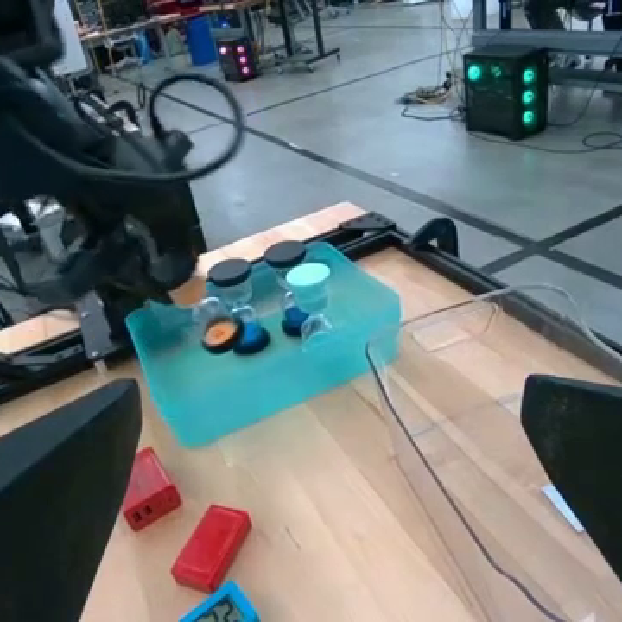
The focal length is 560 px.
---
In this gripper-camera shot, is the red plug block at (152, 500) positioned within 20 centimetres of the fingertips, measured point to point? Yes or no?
no
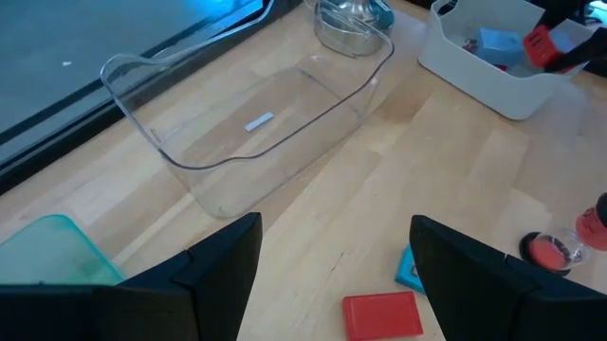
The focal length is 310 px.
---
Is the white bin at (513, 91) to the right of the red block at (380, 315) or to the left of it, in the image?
right
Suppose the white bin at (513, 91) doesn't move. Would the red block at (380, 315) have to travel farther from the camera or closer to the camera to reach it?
farther
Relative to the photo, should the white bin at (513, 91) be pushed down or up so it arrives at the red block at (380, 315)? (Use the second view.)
down
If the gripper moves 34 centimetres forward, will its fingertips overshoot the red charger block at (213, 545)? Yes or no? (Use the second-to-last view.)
yes
